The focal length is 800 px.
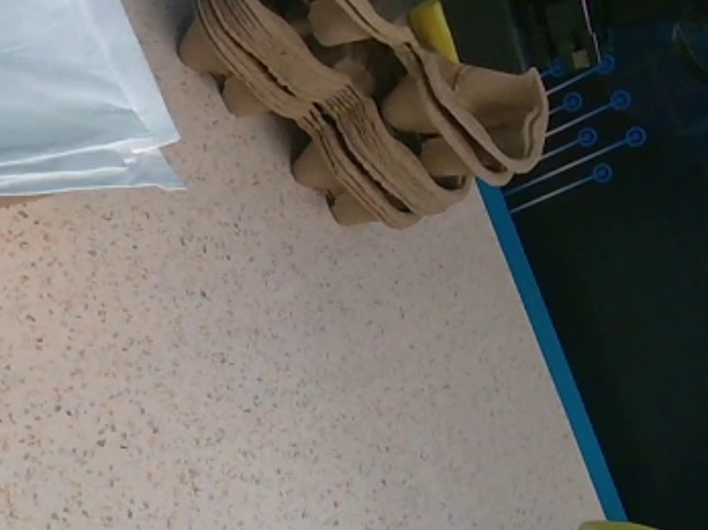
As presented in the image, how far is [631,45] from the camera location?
2.444ft

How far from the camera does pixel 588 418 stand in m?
0.78

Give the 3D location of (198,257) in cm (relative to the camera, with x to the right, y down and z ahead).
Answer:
(-8.8, -0.4, 44.2)

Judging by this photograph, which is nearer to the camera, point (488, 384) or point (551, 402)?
point (488, 384)

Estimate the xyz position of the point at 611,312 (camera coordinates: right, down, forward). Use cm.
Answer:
(23.8, 4.5, 77.4)

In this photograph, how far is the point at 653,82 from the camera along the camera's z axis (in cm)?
73.7

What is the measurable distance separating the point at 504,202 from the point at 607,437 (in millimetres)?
245

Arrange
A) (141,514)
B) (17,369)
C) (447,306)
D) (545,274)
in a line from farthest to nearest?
(545,274) > (447,306) > (141,514) > (17,369)

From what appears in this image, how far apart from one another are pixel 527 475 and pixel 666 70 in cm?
37.5

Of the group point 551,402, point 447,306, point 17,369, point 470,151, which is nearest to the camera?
point 17,369

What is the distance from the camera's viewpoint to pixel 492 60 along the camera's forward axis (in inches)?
16.38

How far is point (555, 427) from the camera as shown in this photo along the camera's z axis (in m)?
0.71

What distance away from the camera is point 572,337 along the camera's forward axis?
0.80 m

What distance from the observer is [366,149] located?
48.5 cm

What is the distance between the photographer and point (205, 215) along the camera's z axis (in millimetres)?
459

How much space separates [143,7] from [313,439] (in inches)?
11.17

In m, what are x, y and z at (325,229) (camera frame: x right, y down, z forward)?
(-0.021, -0.025, 0.549)

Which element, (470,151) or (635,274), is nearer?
(470,151)

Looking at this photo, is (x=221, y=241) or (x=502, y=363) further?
(x=502, y=363)

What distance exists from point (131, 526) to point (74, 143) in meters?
0.17

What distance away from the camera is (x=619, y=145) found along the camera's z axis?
0.76 metres

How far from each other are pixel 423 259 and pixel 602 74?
0.27 meters

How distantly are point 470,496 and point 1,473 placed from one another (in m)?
0.35
